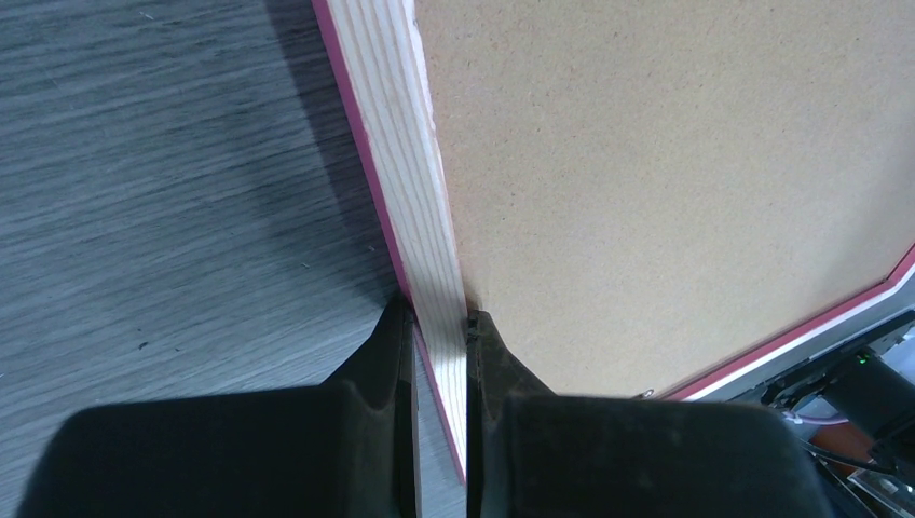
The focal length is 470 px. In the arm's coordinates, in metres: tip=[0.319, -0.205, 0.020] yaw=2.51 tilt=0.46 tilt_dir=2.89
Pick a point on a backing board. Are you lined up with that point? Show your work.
Backing board: pixel (669, 183)
Going straight down, the gripper lands at: (439, 303)
Error right in the picture ≈ 0.086 m
Error up in the picture ≈ 0.027 m
Picture right, in the arm's axes = (cos(yaw), sin(yaw)) = (cos(2.51), sin(2.51)) = (-0.807, 0.590)
Picture up, in the arm's axes = (-sin(yaw), cos(yaw)) = (-0.590, -0.807)
Move = error right * picture right + error up * picture up = 0.086 * (-0.807, 0.590) + 0.027 * (-0.590, -0.807) = (-0.085, 0.029) m
Goal = tip + move = (0.319, -0.205) + (-0.085, 0.029) = (0.234, -0.176) m
Distance to move = sqrt((-0.085)^2 + 0.029^2) = 0.090 m
Lined up (within 0.02 m)? 0.090 >= 0.02, so no
